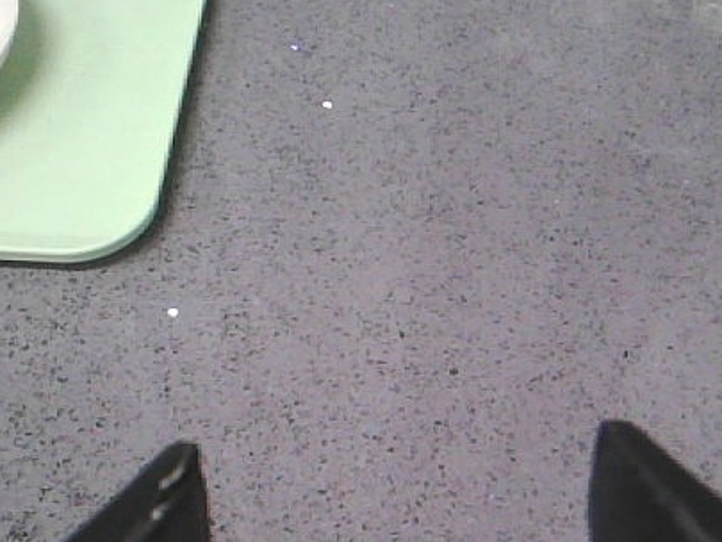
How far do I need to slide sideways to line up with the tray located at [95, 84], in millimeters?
153 millimeters left.
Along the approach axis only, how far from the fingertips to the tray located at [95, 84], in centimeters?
34.4 centimeters.
